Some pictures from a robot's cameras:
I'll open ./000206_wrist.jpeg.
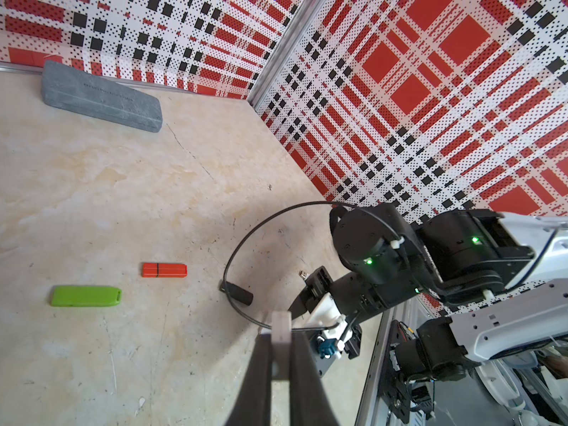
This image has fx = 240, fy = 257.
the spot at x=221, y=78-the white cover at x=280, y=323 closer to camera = the white cover at x=280, y=323
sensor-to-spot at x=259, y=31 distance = 66.4 cm
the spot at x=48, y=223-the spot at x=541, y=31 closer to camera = the spot at x=48, y=223
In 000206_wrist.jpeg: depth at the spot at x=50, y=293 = 24.1 cm
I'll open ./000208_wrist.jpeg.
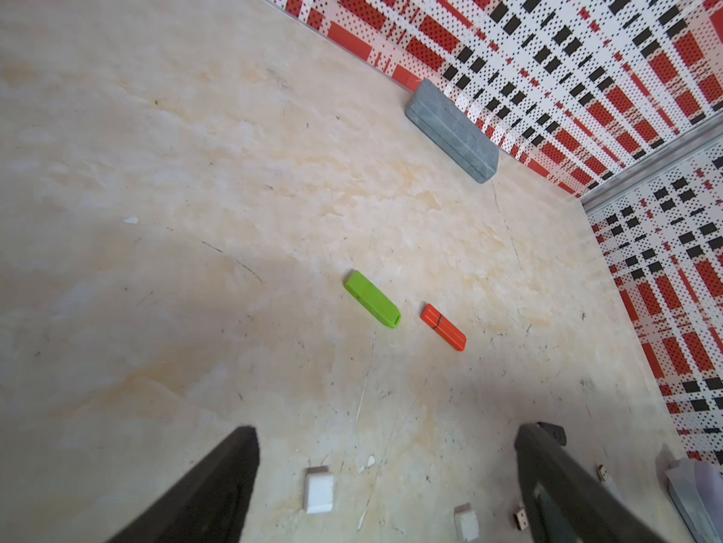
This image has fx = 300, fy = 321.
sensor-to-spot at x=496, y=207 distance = 46.9 cm
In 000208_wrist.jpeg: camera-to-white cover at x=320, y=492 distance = 19.5 cm
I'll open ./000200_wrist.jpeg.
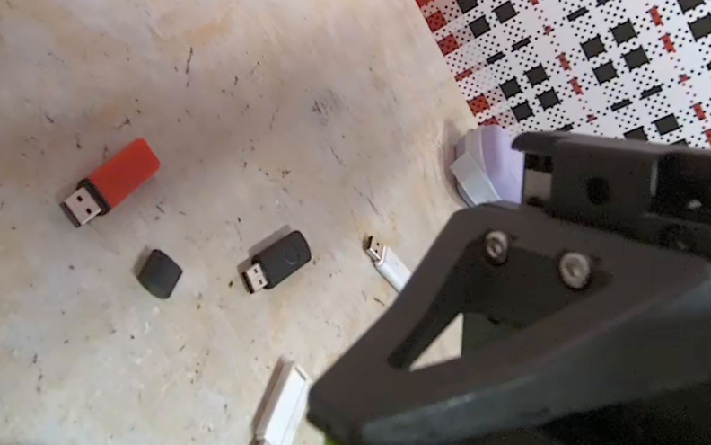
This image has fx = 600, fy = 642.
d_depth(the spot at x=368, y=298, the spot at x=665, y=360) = 28.6 cm
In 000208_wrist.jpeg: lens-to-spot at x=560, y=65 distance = 48.7 cm
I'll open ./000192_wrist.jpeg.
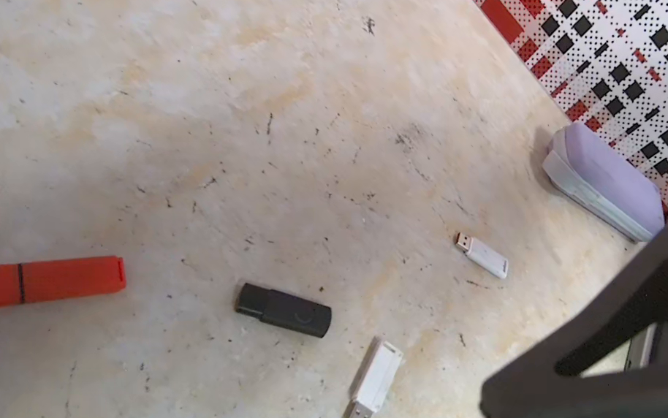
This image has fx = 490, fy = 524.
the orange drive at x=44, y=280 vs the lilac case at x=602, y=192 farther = the lilac case
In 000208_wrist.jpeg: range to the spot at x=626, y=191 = 67.8 cm
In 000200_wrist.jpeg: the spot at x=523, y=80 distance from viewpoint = 71.7 cm
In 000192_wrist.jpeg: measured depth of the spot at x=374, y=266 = 36.3 cm
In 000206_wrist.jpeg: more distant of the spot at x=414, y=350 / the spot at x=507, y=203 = the spot at x=507, y=203
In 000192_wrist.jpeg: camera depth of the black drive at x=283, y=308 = 31.3 cm
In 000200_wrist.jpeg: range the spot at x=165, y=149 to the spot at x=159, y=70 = 4.4 cm
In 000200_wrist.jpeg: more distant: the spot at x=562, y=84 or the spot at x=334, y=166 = the spot at x=562, y=84
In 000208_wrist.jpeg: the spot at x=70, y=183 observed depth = 20.3 cm
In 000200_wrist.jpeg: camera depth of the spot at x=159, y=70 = 31.5 cm
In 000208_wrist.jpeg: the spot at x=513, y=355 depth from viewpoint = 34.9 cm
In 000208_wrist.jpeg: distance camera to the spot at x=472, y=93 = 53.6 cm
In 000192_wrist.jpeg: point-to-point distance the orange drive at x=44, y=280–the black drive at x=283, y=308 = 10.9 cm
